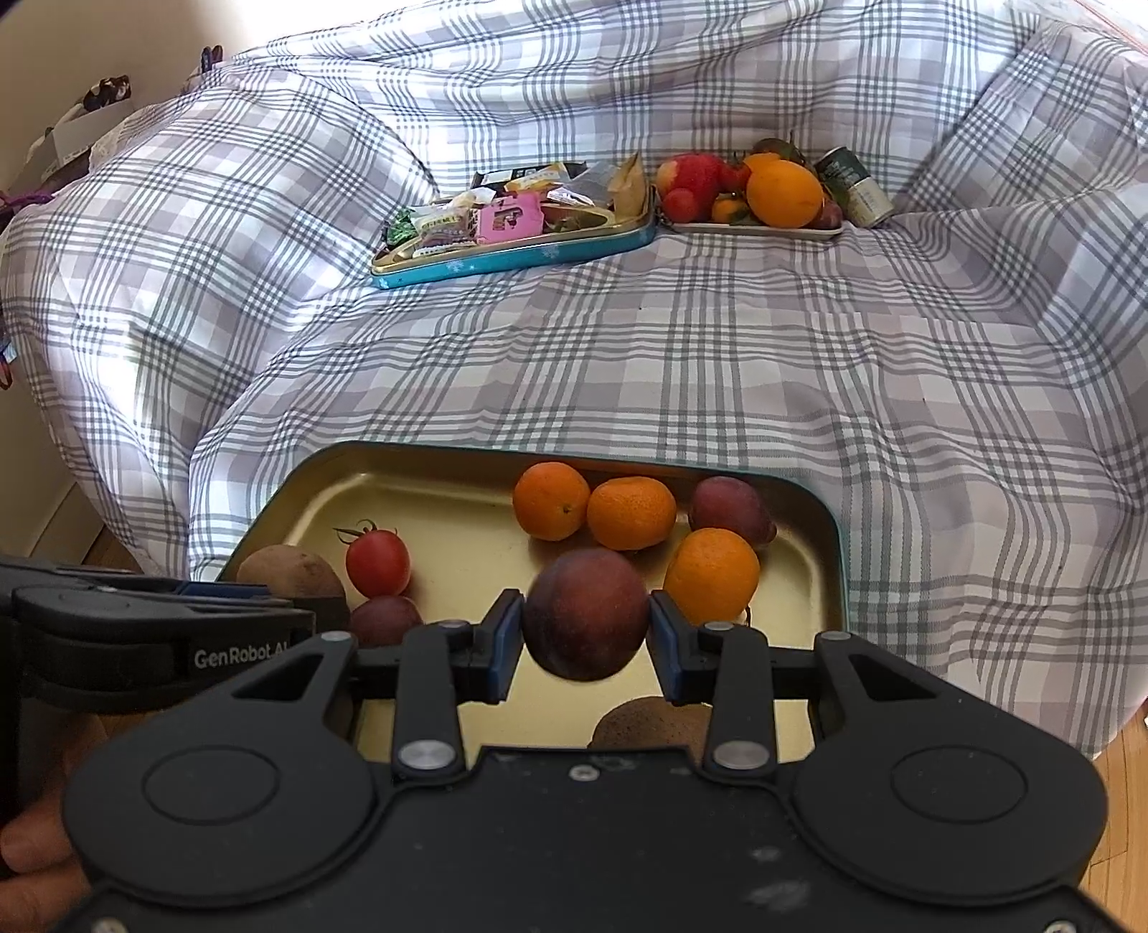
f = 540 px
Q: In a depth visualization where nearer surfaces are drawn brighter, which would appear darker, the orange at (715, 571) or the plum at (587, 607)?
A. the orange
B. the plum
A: A. the orange
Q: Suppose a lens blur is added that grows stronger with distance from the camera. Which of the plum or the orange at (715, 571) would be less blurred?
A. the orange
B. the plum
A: B. the plum
